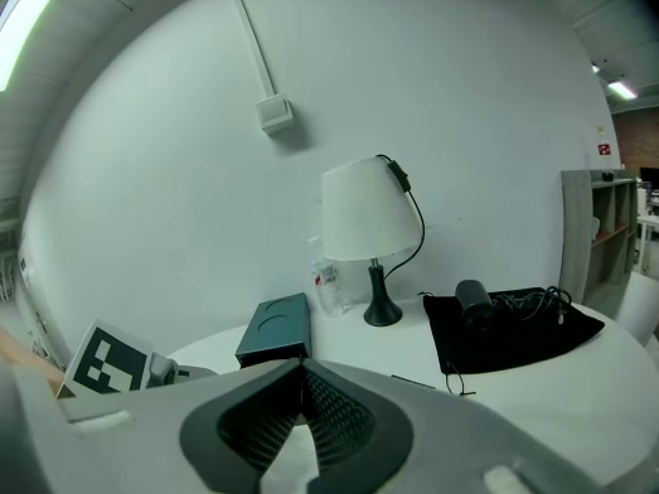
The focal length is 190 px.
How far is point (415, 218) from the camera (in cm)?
31.7
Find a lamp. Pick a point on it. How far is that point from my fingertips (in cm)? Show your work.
Where the fingertips would meet: pixel (293, 355), depth ≈ 10.7 cm
Lamp: pixel (367, 214), depth ≈ 30.8 cm
Forward = object depth - fingertip depth = 30.8 - 10.7 = 20.1 cm
Right of the fingertips ≈ 11.2 cm
Down from the fingertips ≈ -13.9 cm
Distance = √(forward² + right² + down²) = √(20.1² + 11.2² + (-13.9)²) = 26.9 cm
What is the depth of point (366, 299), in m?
0.553
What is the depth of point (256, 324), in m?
0.468
